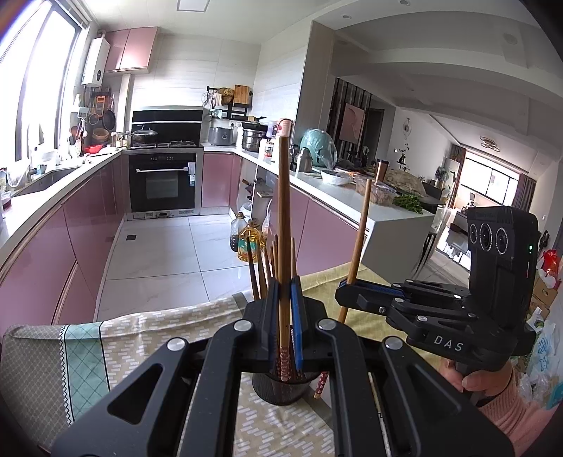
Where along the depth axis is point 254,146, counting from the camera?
202.3 centimetres
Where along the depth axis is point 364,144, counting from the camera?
384.3 centimetres
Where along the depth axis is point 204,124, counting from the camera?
235.4 centimetres
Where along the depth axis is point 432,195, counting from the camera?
231.3 centimetres
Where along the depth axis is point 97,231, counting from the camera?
109.1 centimetres
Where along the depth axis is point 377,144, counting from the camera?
396.1 centimetres
